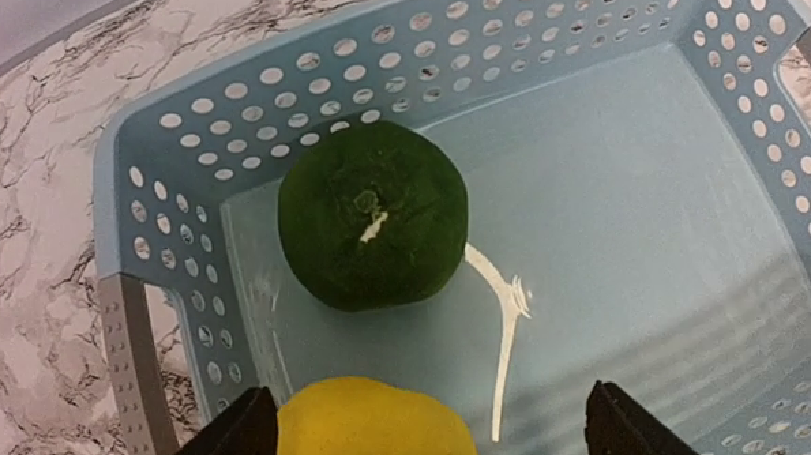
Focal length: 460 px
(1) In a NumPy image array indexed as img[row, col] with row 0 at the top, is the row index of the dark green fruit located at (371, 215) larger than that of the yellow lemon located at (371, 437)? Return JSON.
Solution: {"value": "no"}
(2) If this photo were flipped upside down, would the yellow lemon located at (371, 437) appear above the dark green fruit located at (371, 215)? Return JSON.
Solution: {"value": "yes"}
